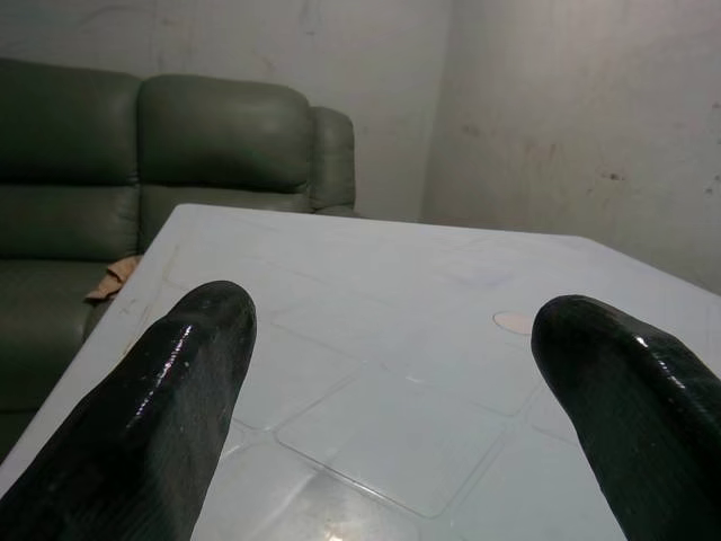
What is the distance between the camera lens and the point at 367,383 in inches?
12.62

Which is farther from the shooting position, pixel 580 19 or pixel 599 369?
pixel 580 19

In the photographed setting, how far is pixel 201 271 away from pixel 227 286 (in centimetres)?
40.0

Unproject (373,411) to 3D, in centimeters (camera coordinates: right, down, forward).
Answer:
(0.5, 9.4, 29.0)

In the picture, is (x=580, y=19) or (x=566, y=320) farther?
(x=580, y=19)

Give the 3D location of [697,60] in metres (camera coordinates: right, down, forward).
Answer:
(0.587, -0.361, 0.799)

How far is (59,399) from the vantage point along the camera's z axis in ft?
0.847

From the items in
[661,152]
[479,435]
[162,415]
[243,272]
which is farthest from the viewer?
[661,152]

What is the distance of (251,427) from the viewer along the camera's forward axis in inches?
10.31

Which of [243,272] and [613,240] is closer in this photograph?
[243,272]

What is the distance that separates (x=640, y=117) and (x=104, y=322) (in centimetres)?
97.3

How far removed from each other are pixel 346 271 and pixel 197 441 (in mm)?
460

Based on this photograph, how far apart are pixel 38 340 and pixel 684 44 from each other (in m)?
1.304

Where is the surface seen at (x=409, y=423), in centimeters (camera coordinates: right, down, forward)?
(2.8, 10.0, 28.6)

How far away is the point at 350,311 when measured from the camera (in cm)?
42.8

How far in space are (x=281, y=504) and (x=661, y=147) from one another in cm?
93.3

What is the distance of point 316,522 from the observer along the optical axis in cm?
20.9

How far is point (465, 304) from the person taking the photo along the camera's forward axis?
0.482m

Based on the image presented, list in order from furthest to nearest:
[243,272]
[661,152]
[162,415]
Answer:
[661,152] > [243,272] > [162,415]

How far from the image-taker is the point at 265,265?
51.1 centimetres

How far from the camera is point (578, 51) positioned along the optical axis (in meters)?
1.017

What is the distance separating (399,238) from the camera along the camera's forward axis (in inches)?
28.80

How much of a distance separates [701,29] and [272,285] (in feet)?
2.873
